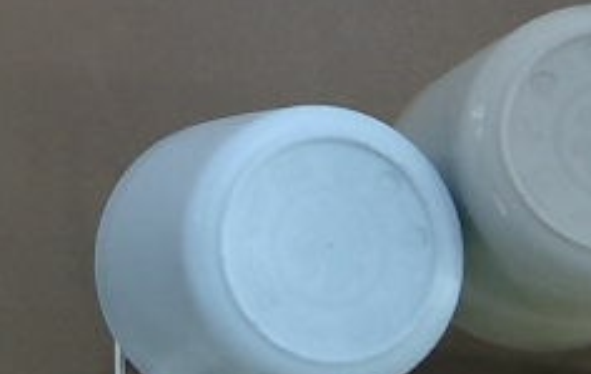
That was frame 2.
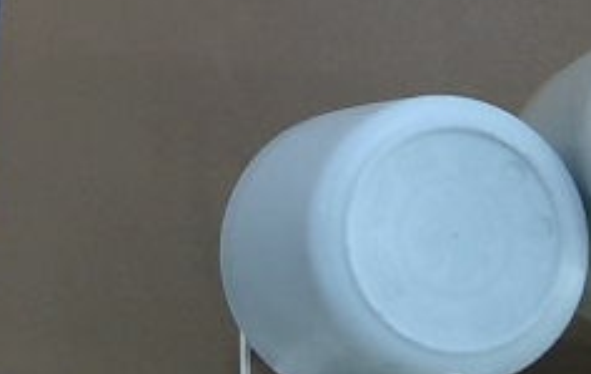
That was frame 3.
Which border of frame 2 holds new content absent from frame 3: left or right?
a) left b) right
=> b
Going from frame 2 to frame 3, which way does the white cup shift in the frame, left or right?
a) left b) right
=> b
